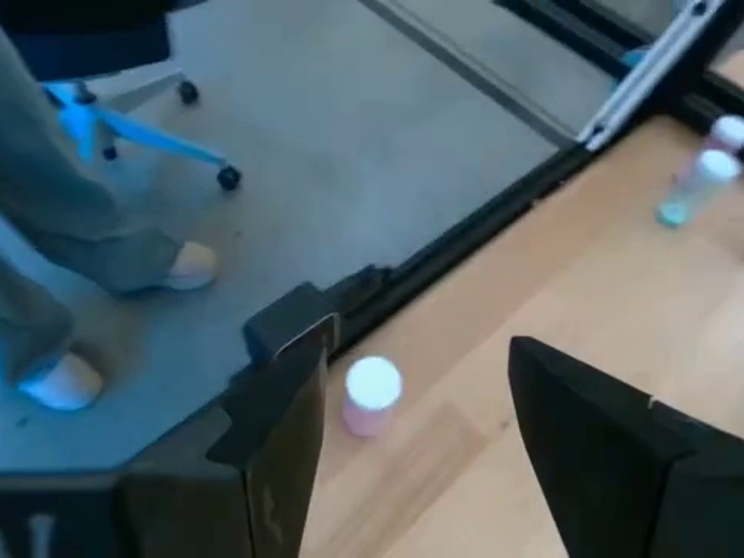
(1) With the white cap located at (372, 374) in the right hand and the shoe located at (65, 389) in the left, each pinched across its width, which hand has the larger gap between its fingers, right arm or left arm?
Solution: left arm
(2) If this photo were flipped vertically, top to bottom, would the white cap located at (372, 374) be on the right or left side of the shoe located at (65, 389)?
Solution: right
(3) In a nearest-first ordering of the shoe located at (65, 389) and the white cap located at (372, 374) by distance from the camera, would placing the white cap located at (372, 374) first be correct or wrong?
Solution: correct
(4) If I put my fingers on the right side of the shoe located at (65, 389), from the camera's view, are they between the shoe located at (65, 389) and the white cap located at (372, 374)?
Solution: yes
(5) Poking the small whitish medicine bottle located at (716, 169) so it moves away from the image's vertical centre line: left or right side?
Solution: left
